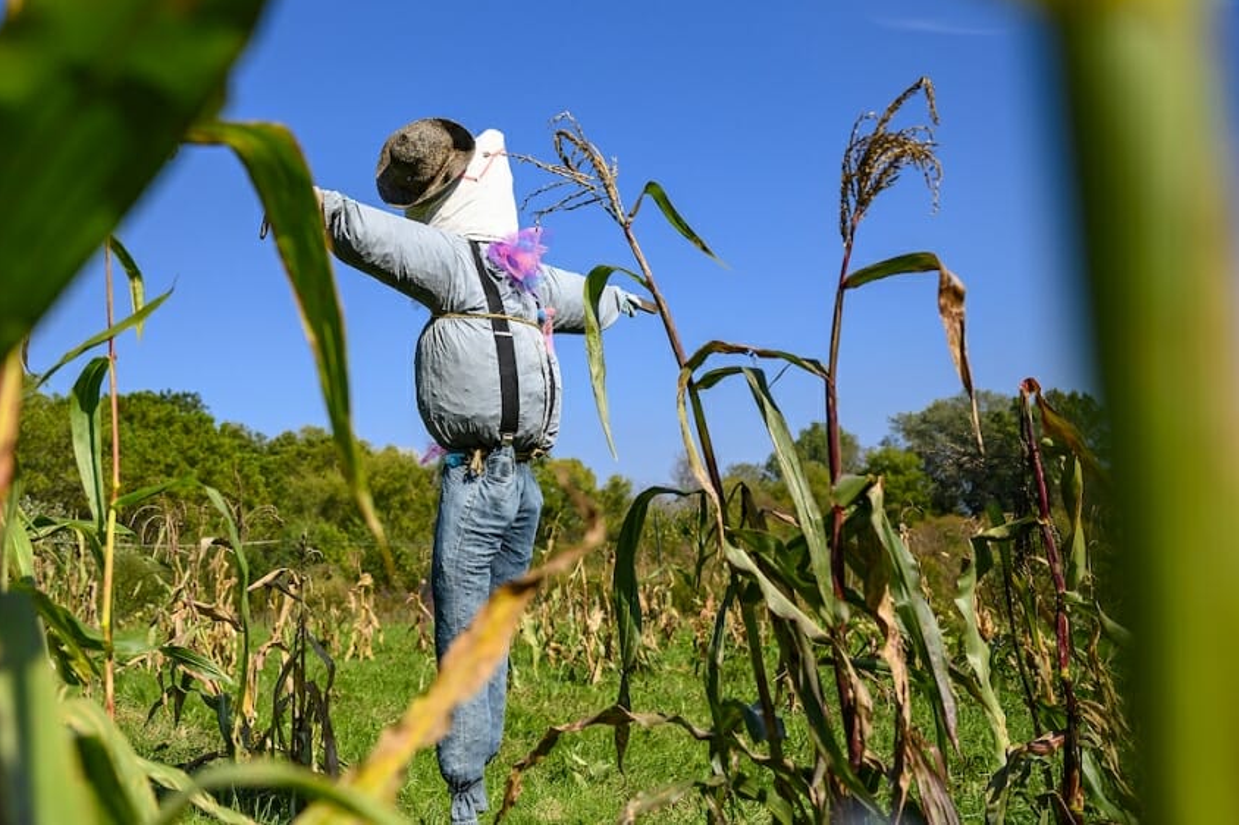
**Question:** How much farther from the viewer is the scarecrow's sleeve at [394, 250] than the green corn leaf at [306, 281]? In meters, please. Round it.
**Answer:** about 2.4m

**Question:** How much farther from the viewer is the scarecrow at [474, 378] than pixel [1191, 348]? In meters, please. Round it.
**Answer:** about 2.7m

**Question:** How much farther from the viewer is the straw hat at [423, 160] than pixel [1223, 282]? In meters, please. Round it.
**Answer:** about 3.1m

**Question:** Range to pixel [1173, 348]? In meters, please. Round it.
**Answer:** about 1.3m

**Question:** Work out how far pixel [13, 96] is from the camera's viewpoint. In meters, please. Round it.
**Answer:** about 1.4m

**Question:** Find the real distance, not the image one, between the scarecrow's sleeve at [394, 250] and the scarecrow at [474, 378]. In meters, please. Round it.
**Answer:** about 0.4m

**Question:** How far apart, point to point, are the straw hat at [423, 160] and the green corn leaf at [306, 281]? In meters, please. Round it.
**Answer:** about 2.9m

